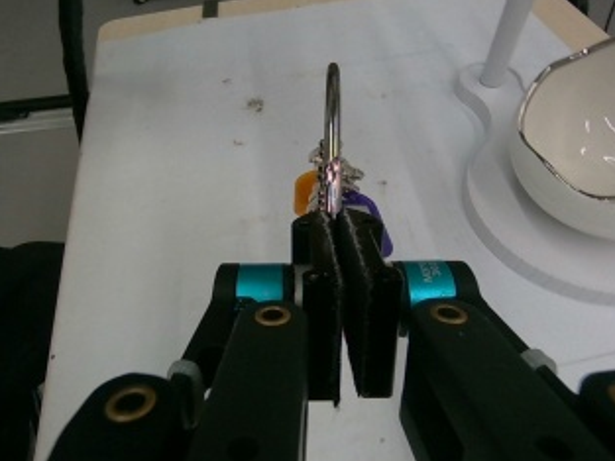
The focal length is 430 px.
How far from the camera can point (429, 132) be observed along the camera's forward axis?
0.39 m

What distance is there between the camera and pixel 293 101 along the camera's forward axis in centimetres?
42.4

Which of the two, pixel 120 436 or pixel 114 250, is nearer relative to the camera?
pixel 120 436

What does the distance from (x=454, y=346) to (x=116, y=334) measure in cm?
27.3

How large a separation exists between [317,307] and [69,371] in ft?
0.84

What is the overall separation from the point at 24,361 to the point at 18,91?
139.7cm

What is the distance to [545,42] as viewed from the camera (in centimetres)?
46.6

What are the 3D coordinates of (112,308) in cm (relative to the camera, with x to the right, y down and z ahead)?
(-13.8, 5.6, 29.6)

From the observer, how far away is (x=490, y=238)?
309 millimetres

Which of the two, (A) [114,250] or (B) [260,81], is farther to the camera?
(B) [260,81]

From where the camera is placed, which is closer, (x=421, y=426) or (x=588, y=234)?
(x=421, y=426)

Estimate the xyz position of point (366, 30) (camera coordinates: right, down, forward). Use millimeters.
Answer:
(67, -231, 495)

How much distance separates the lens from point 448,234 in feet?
1.06

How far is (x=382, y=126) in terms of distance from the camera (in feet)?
1.30

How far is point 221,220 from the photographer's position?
339mm

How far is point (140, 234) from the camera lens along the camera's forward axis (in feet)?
1.10

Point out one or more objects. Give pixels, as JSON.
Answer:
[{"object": "ring", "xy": [333, 93]}]

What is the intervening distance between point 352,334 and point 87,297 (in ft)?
0.90
